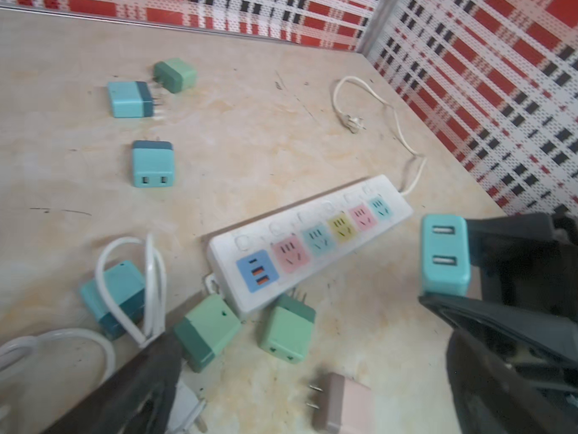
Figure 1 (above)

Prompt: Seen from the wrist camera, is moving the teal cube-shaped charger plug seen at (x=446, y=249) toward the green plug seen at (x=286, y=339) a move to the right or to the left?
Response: Left.

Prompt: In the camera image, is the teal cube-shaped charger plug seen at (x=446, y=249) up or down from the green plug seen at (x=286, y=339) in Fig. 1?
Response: Up.

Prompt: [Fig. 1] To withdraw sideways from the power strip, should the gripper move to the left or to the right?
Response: Right.

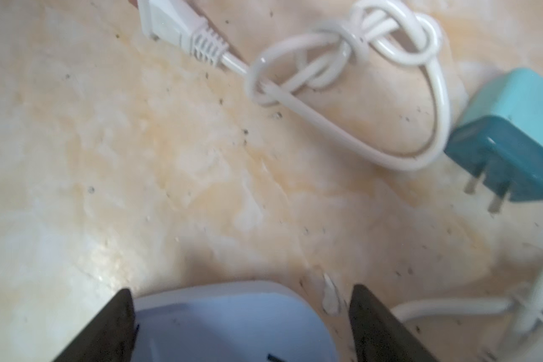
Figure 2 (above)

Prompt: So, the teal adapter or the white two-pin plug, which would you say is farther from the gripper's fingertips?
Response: The teal adapter.

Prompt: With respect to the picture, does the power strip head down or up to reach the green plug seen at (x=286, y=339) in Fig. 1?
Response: Down.

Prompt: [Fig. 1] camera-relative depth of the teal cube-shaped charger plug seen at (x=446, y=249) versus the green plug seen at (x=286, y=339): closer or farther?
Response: Closer.

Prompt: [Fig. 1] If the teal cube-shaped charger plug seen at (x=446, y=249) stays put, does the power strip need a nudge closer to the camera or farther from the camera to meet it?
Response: Closer.

